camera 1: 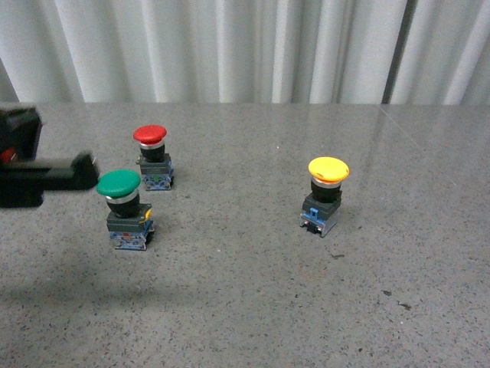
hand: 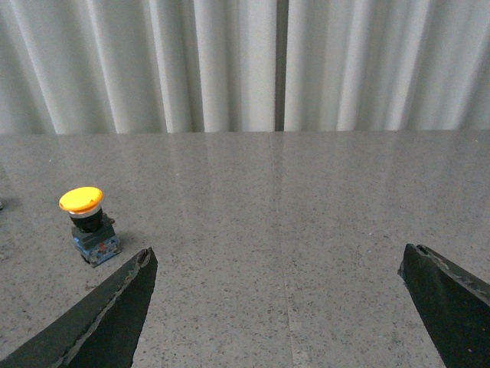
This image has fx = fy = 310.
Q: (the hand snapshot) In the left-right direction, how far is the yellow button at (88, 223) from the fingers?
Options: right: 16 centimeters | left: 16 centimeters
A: left: 16 centimeters
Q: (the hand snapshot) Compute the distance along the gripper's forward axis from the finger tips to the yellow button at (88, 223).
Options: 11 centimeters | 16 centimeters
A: 16 centimeters
